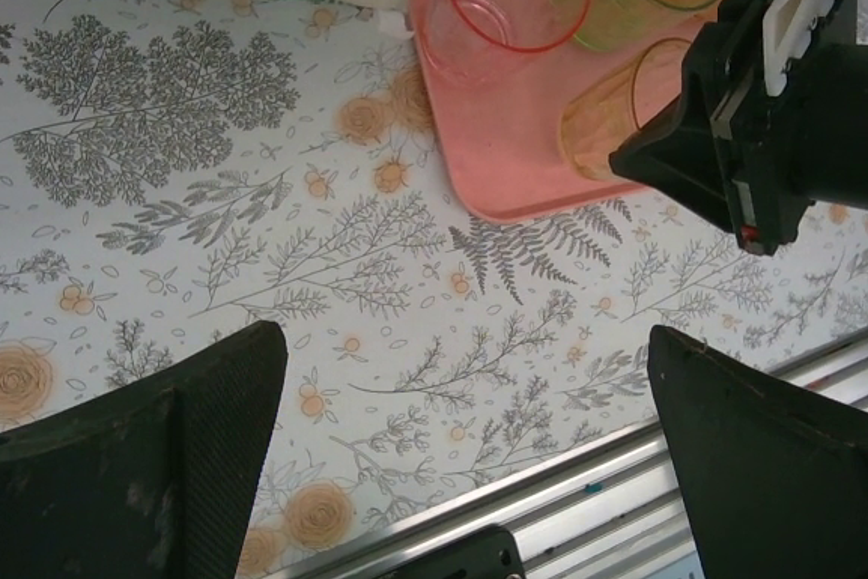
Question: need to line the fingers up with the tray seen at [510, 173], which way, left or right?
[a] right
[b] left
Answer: a

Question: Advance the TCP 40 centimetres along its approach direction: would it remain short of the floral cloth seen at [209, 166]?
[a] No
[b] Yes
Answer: a

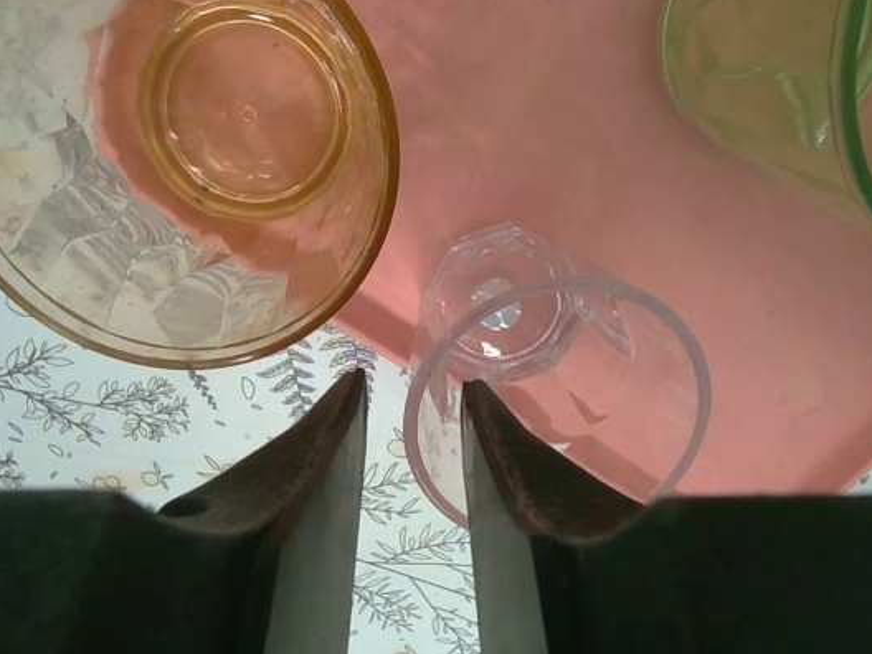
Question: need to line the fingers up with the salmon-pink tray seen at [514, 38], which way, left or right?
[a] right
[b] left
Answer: a

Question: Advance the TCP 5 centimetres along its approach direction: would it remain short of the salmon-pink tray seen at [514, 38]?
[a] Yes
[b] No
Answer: a

